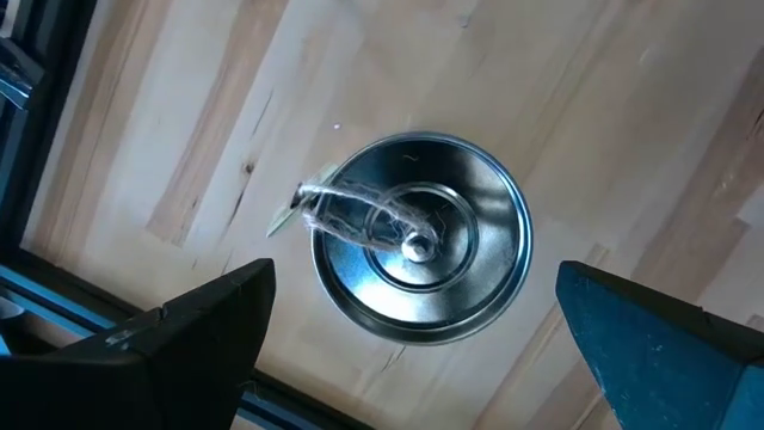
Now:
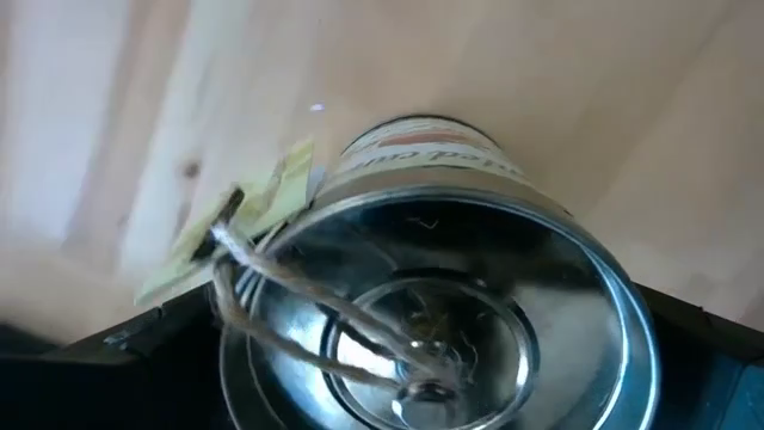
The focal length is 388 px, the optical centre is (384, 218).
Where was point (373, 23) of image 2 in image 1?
[373, 74]
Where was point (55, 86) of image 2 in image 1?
[164, 112]
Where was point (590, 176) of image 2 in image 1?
[516, 172]
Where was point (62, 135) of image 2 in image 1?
[162, 144]
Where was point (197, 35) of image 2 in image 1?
[262, 80]
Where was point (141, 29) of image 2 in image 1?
[226, 76]
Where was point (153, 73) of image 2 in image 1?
[230, 104]
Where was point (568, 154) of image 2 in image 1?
[501, 157]
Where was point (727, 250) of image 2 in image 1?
[614, 224]
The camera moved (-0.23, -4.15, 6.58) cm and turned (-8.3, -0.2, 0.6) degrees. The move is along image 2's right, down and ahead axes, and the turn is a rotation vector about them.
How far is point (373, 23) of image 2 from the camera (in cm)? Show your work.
Match in image 1: (373, 74)
Lens distortion: small
Without the rotation = (373, 74) rotated by (8.3, 0.2, -0.6) degrees = (372, 6)
Disparity in y = 6 − 23 = -17 px
Pixels from centre = 6 − 218 = -212 px
Depth = (focal length × move down − pixels from centre × move ahead) / disparity = (388 × (-4.15) − (-212) × 6.58) / (-17) = (-1610.2 − (-1394.96)) / (-17) = -215.24 / (-17) = 12.7 cm
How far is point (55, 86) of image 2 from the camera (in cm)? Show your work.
Match in image 1: (164, 112)
Lens distortion: small
Without the rotation = (164, 112) rotated by (8.3, 0.2, -0.6) degrees = (153, 51)
Disparity in x = 153 − 55 = 98 px
Pixels from centre = 153 − 384 = -231 px
Depth = (focal length × move right − pixels from centre × move ahead) / disparity = (388 × (-0.23) − (-231) × 6.58) / 98 = (-89.24 − (-1519.98)) / 98 = 1430.74 / 98 = 14.6 cm
